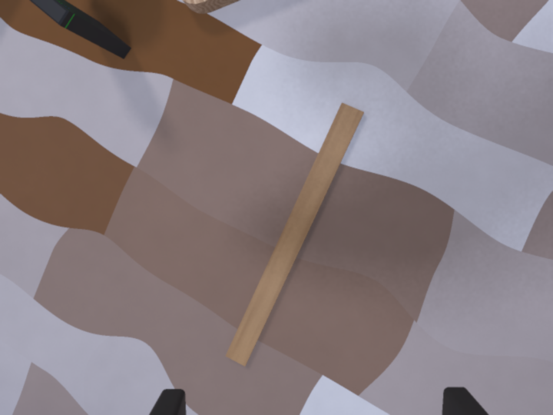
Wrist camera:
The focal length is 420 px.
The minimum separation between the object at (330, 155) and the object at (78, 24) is 12.7 centimeters.
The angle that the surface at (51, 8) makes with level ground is 0°.
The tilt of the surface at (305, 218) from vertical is 90°.
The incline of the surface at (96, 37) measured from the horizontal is 90°.
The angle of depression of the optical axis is 79°.
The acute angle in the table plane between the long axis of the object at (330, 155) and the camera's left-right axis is 65°.
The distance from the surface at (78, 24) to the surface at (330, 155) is 14.1 centimeters.
